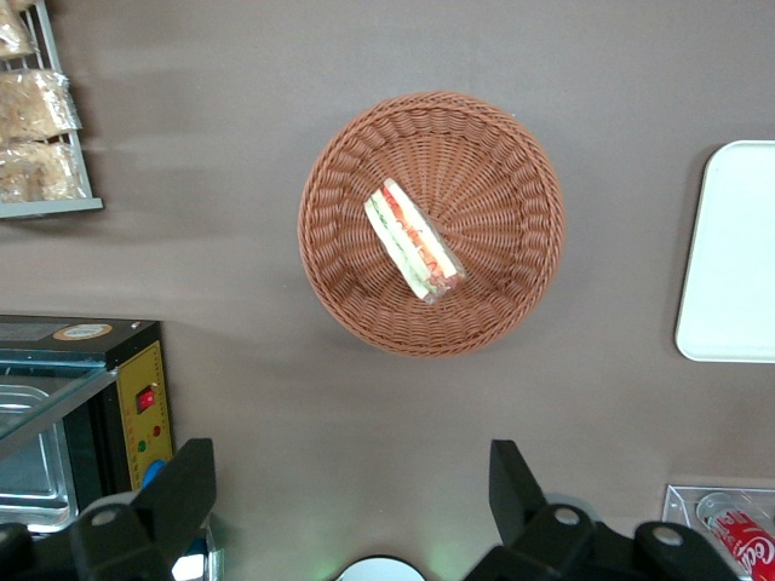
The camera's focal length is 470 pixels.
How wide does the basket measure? 291 millimetres.
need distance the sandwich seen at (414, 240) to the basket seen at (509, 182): 146 millimetres.
